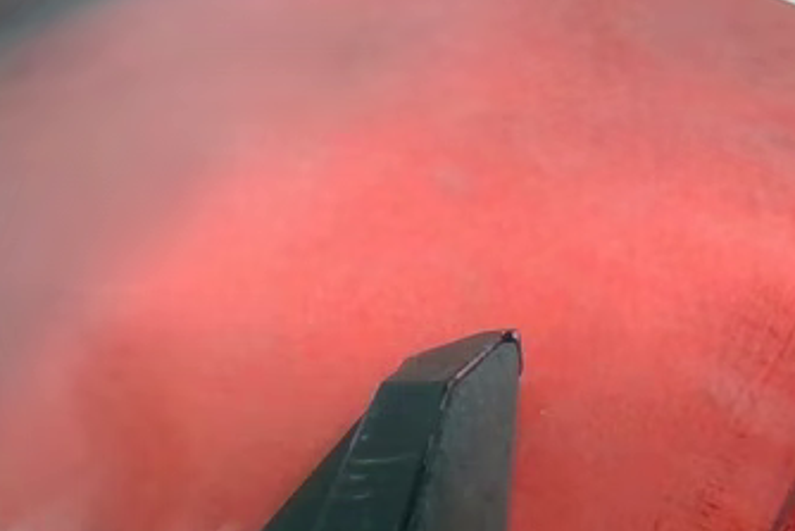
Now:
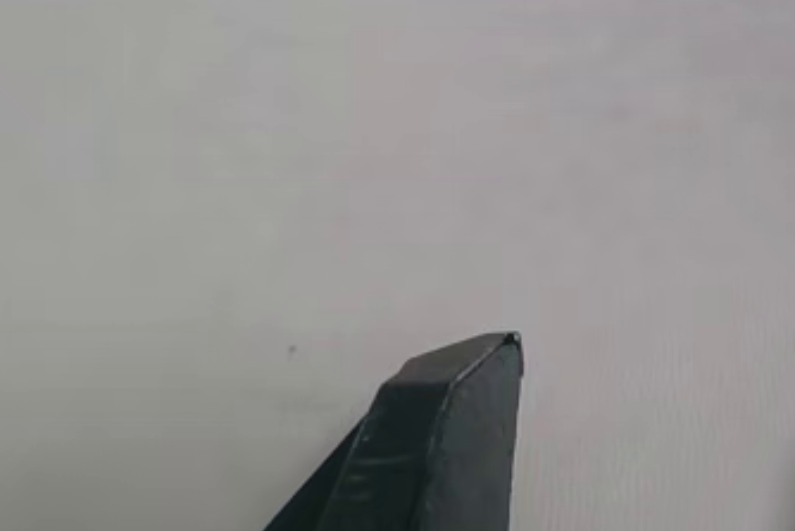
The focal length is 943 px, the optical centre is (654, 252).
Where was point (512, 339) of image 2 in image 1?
on the gripper
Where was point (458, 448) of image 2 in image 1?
on the gripper
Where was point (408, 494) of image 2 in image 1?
on the gripper
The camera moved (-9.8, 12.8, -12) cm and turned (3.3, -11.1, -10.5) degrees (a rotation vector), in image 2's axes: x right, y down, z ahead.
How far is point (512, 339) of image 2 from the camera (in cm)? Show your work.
Match in image 1: it moves with the camera, so can't triangulate
Estimated depth ≈ 10.5 cm
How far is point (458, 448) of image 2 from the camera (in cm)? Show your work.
Match in image 1: it moves with the camera, so can't triangulate
Estimated depth ≈ 7.7 cm
